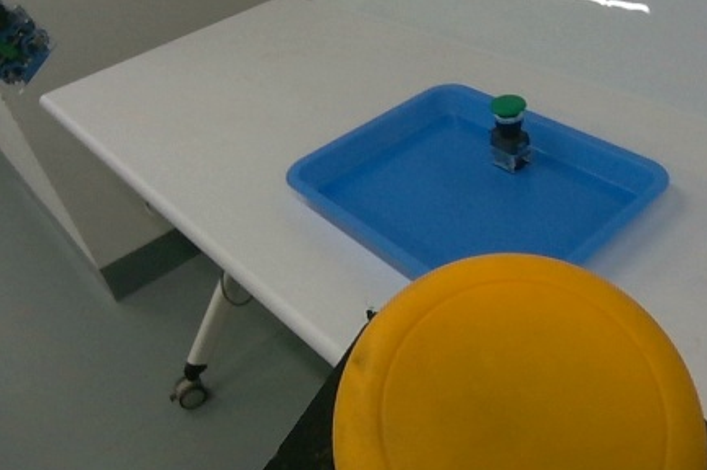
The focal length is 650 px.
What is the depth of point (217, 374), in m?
1.432
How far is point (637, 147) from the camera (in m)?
0.701
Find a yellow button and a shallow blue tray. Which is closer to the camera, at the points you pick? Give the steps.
Yellow button: pixel (520, 428), depth: about 6.5 cm
Shallow blue tray: pixel (410, 183), depth: about 70.0 cm
Comparison: 6.5 < 70.0
Closer to the camera: yellow button
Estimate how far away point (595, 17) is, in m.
0.820
